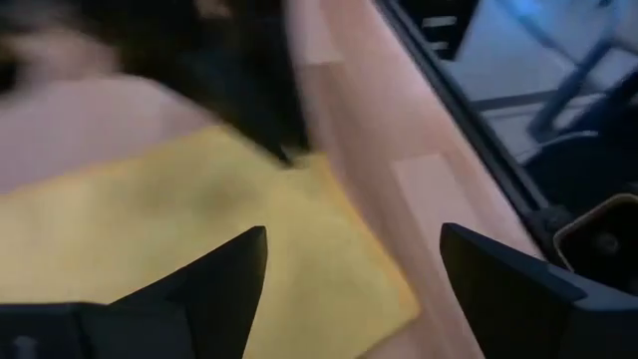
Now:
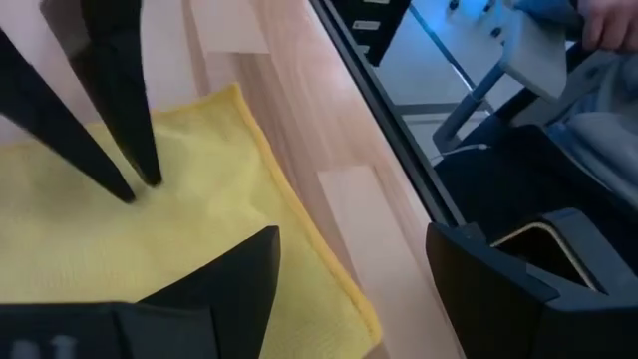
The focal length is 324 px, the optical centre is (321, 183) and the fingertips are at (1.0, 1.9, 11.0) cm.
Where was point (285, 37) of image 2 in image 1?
[355, 44]
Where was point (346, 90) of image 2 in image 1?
[417, 88]
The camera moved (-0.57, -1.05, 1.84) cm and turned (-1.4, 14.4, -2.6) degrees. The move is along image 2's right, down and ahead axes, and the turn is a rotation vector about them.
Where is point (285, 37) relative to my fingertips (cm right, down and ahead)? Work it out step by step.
In image 1: (355, 44)
Lens distortion: small
Corrected for the turn = (355, 44) rotated by (1.4, -14.4, 2.6) degrees = (280, 34)
Shift in x = 280 - 285 = -5 px, too small to triangulate
Estimated depth ≈ 24.9 cm
Right of the camera = (x - centre x) · depth / focal length = (285 - 321) · 24.9 / 324 = -2.8 cm
Down from the camera = (y - centre y) · depth / focal length = (37 - 183) · 24.9 / 324 = -11.2 cm
From the fingertips = (right, down, depth) - fingertips = (-2.8, -11.2, 24.9) - (1.0, 1.9, 11.0) = (-3.8, -13.1, 13.9) cm
Between the fingers? no
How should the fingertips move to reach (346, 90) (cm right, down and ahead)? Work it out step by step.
In image 1: (417, 88)
Lens distortion: small
Corrected for the turn = (417, 88) rotated by (1.4, -14.4, 2.6) degrees = (337, 86)
Shift in x = 337 - 346 = -9 px, too small to triangulate
Estimated depth ≈ 23.1 cm
Right of the camera = (x - centre x) · depth / focal length = (346 - 321) · 23.1 / 324 = 1.8 cm
Down from the camera = (y - centre y) · depth / focal length = (90 - 183) · 23.1 / 324 = -6.6 cm
From the fingertips = (right, down, depth) - fingertips = (1.8, -6.6, 23.1) - (1.0, 1.9, 11.0) = (0.8, -8.5, 12.1) cm
Between the fingers? no
